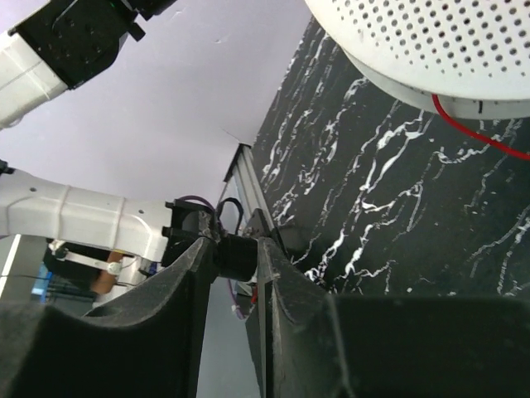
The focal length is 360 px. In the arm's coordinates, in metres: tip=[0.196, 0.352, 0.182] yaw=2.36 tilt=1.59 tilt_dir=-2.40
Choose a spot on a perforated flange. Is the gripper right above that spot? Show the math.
Perforated flange: at (503, 54)
Spot straight below the gripper: (498, 317)
Gap right in the picture: about 0.100 m
Gap up in the picture: about 0.043 m
Picture right, in the arm's axes = (cos(yaw), sin(yaw)) = (cos(2.36), sin(2.36)) = (-0.710, 0.704)
Picture up, in the arm's axes = (-sin(yaw), cos(yaw)) = (-0.704, -0.710)
Move = gap right * picture right + gap up * picture up = 0.100 * (-0.710, 0.704) + 0.043 * (-0.704, -0.710) = (-0.101, 0.040) m
New position = tip + move = (0.196, 0.352) + (-0.101, 0.040) = (0.095, 0.392) m
Distance to move = sqrt((-0.101)^2 + 0.040^2) = 0.109 m
Lined up (within 0.02 m)? 0.109 >= 0.02, so no
